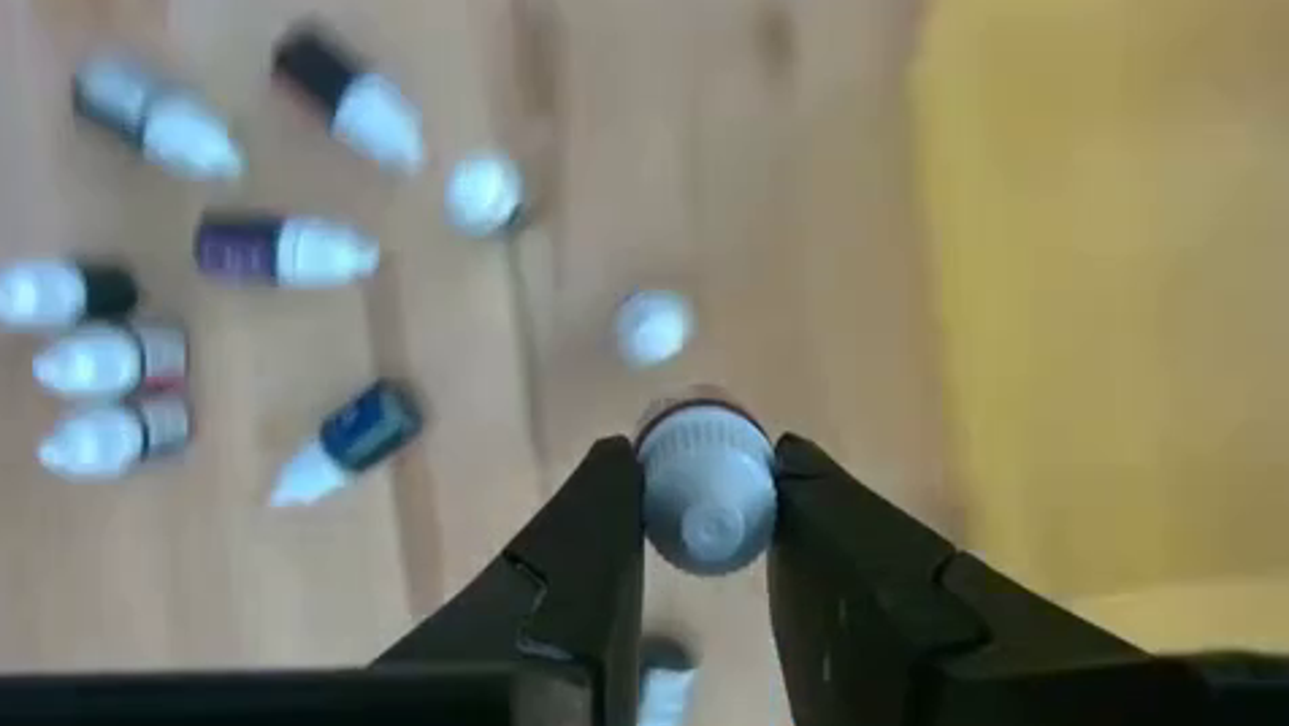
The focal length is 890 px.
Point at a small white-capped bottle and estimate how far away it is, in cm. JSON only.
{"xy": [112, 358], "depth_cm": 22.9}
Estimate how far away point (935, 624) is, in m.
0.065
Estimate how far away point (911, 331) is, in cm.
24.8
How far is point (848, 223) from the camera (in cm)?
24.8
